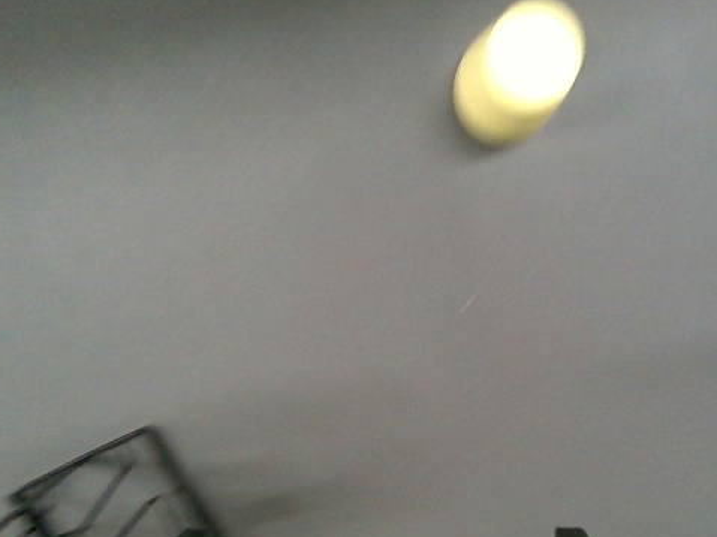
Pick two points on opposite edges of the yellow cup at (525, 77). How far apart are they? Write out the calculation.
Actual size ~ 6.5 cm
Endpoints: (481, 33), (557, 109)
Size in pixels = sqrt((557 - 481)**2 + (109 - 33)**2) = 107 px
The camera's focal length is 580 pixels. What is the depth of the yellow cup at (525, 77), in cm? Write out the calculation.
Distance = focal length * actual size / size in pixels = 580 * 6.5 / 107 = 35.2 cm
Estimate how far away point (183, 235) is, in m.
0.440
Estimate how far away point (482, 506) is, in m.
0.499
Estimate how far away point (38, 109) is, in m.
0.418
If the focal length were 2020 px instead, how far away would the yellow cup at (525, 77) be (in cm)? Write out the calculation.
Distance = focal length * actual size / size in pixels = 2020 * 6.5 / 107 = 122.7 cm
